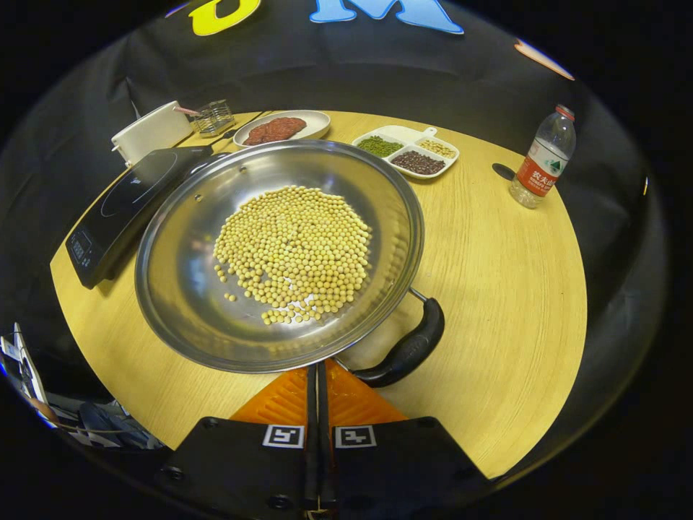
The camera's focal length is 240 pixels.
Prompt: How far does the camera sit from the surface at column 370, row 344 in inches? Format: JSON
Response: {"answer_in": 7.8}

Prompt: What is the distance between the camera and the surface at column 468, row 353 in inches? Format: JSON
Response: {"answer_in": 7.3}

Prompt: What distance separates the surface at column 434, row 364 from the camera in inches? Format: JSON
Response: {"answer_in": 7.3}

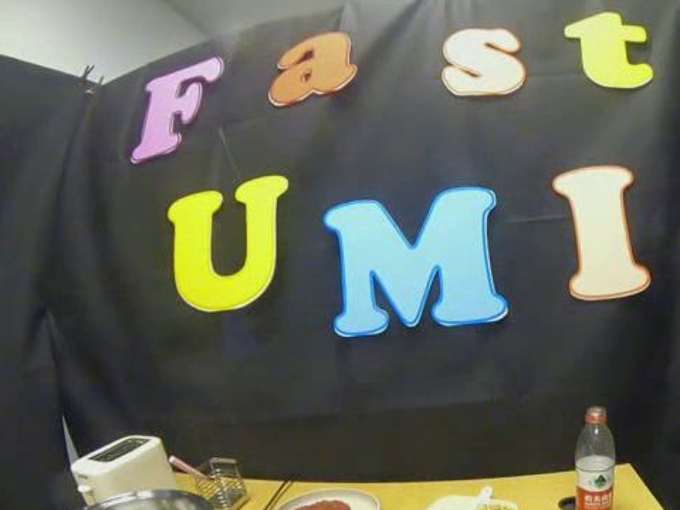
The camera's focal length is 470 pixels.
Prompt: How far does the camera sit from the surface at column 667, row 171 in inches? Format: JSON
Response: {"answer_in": 30.5}

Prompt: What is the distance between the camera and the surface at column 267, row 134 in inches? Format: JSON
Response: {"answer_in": 42.1}

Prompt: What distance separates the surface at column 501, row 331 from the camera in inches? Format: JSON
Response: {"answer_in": 33.1}

